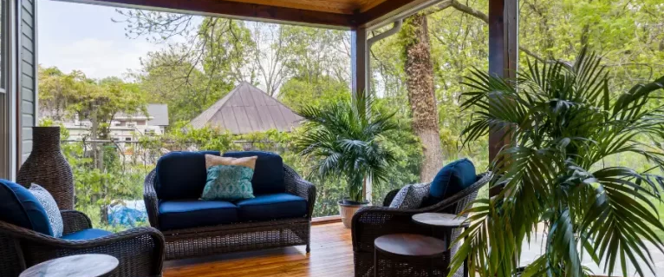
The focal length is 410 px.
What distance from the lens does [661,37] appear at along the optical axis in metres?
2.40

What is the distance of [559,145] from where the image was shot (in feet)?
5.52

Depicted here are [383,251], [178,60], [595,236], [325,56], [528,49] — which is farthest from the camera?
[325,56]

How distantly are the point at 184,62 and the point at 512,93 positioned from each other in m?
4.39

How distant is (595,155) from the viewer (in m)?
1.85

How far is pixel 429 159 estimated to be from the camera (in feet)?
18.7

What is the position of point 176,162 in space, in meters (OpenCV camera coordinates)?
(-1.55, 0.24, 3.96)

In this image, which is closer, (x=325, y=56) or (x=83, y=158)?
(x=83, y=158)

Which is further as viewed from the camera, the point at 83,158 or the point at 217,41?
the point at 217,41

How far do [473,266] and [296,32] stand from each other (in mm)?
5107

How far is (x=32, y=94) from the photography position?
12.9ft

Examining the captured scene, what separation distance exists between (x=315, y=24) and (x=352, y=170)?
1897mm

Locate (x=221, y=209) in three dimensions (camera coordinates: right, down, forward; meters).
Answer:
(-0.98, 0.63, 3.55)

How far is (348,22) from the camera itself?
16.9ft

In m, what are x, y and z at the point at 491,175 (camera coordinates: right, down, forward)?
(0.80, 0.19, 2.08)

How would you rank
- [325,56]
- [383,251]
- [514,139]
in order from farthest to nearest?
1. [325,56]
2. [383,251]
3. [514,139]

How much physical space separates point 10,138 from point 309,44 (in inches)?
160

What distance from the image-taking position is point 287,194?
4212mm

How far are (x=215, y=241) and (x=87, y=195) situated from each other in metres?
1.91

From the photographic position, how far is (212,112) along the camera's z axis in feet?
16.4

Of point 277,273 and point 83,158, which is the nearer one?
point 277,273

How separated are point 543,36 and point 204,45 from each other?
4010 millimetres

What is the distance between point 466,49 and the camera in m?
5.42
